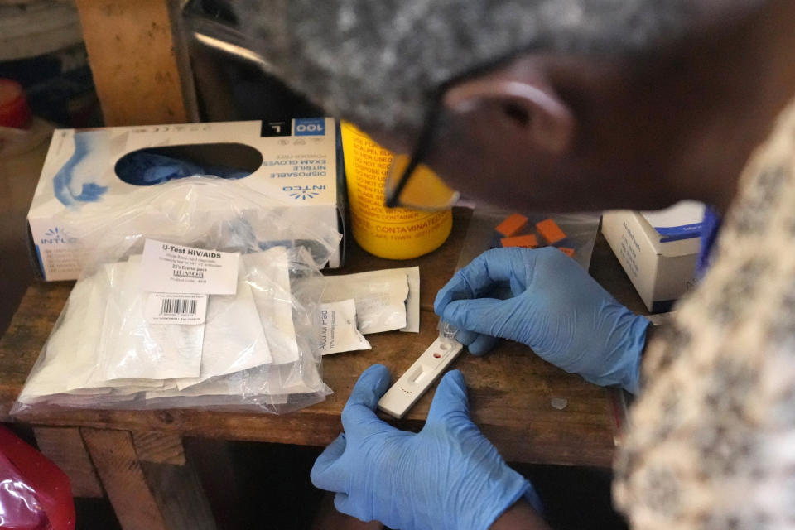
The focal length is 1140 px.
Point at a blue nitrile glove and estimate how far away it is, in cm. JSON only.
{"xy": [545, 314], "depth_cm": 73.8}
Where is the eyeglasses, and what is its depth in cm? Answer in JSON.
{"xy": [418, 175], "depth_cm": 59.9}
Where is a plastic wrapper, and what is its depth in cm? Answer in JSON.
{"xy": [190, 321], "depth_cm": 74.6}
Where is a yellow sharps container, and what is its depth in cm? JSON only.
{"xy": [372, 208], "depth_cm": 81.6}
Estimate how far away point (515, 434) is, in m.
0.725
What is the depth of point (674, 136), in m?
0.520
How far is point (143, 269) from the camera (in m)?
0.771
